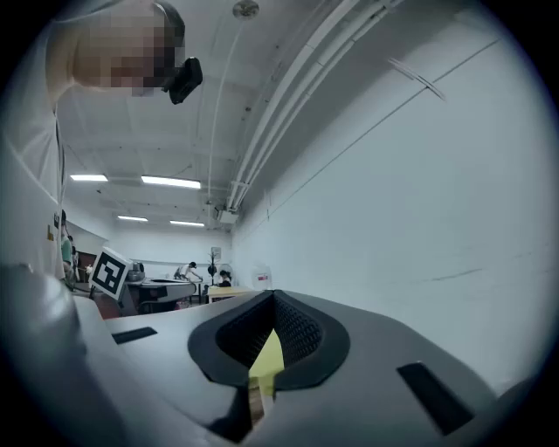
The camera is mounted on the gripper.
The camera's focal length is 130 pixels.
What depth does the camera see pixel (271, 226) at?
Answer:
224.4 centimeters.
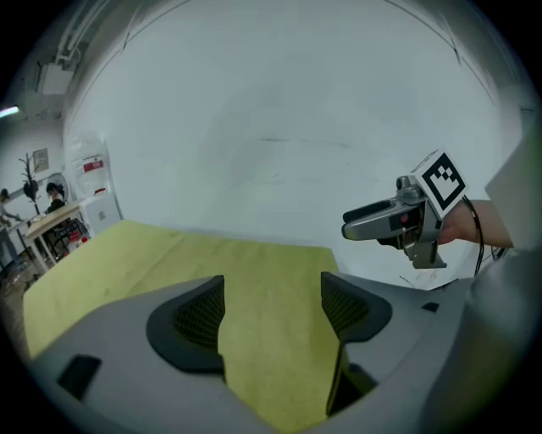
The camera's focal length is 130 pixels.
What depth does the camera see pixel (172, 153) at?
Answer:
47.7 centimeters.
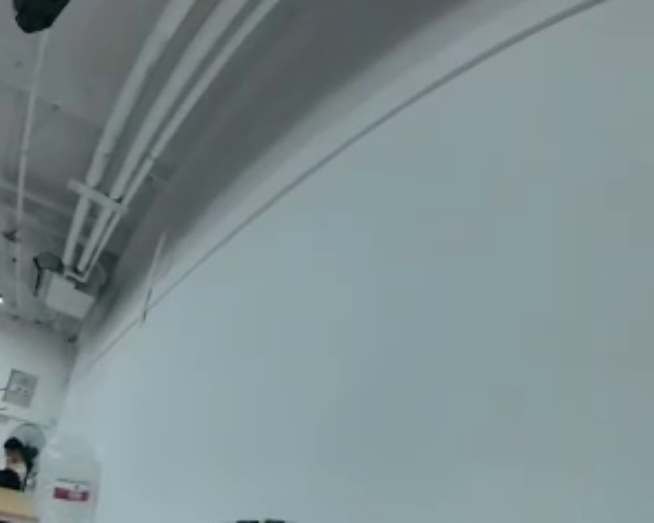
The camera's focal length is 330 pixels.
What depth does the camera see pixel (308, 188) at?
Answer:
92.5 centimeters.
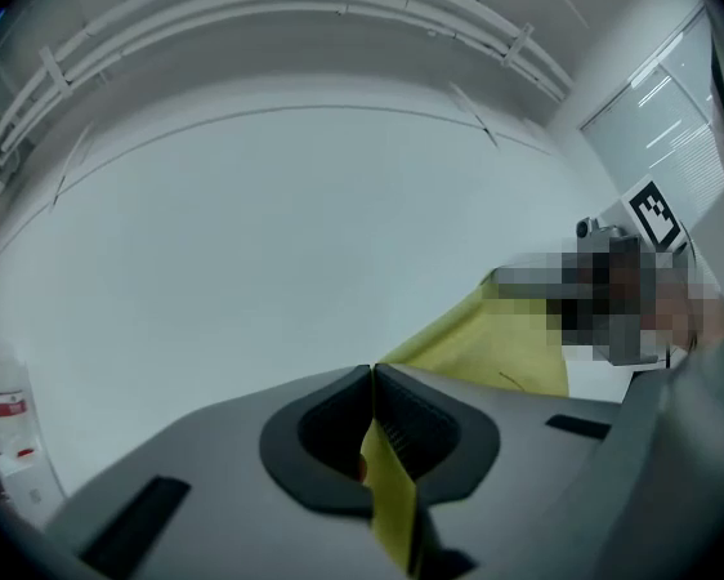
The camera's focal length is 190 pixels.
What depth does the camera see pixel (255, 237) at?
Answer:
44.6 centimeters.
